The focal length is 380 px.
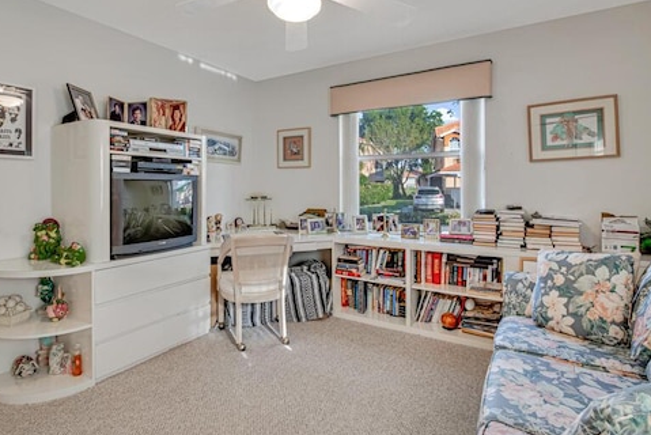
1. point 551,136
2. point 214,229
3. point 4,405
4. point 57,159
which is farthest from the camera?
point 214,229

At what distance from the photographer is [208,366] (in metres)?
2.57

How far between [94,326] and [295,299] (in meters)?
1.62

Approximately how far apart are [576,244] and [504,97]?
1242 millimetres

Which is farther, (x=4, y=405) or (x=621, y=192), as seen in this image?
(x=621, y=192)

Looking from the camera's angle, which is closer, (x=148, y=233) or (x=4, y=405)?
(x=4, y=405)

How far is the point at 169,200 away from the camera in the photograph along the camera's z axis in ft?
9.16

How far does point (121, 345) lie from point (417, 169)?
110 inches

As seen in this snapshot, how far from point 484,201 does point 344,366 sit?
5.81ft

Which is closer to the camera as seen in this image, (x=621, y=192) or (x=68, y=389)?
(x=68, y=389)

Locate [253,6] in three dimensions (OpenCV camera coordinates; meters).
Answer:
(-0.50, -1.46, 2.47)

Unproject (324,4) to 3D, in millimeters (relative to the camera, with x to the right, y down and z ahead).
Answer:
(-14, -1470, 2488)

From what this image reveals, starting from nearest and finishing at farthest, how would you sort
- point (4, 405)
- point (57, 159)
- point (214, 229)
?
1. point (4, 405)
2. point (57, 159)
3. point (214, 229)

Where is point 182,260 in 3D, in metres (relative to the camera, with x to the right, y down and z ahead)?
(-1.11, 0.32, 2.88)

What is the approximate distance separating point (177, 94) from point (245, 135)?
3.21 ft

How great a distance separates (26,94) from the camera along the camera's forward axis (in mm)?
2312

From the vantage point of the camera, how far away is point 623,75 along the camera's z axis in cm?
267

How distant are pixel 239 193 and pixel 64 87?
1.98m

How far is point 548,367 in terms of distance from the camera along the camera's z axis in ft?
5.38

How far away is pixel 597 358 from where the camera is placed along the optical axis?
5.64 feet

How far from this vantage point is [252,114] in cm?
428

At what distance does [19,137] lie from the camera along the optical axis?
231 cm

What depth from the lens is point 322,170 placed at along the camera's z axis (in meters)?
3.96
